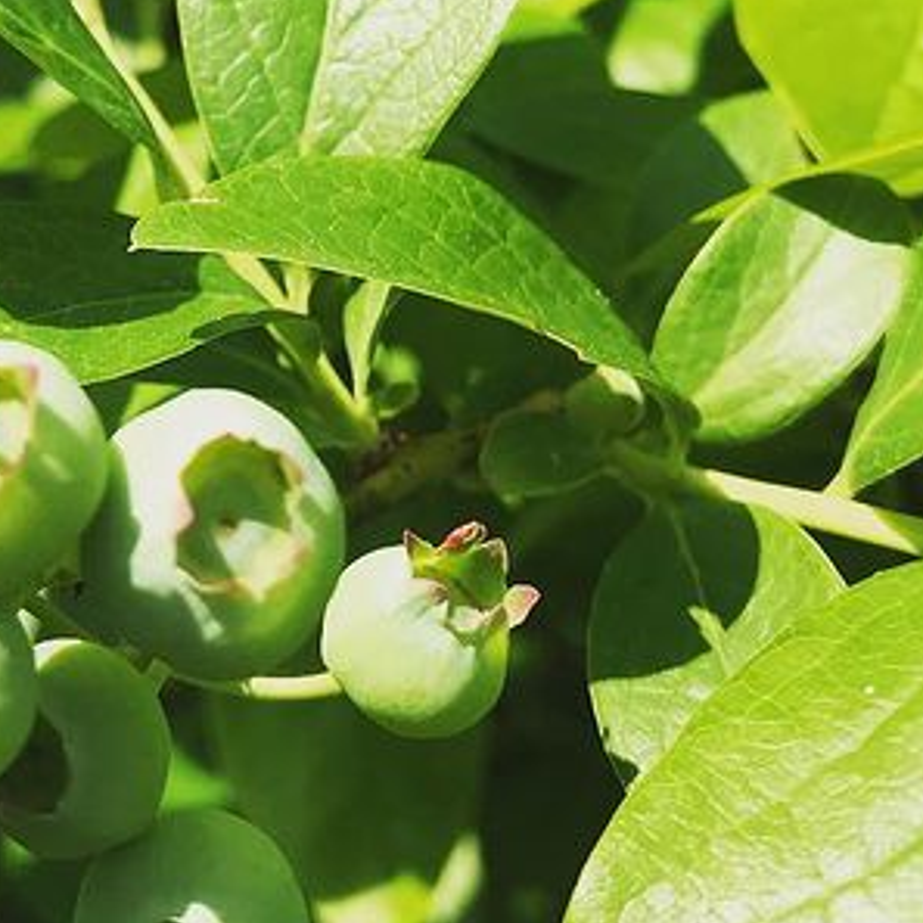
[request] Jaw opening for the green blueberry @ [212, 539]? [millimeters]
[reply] The green blueberry @ [212, 539]: about 11 millimeters.
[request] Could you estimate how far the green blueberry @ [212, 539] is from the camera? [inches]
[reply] It's about 5.2 inches away.
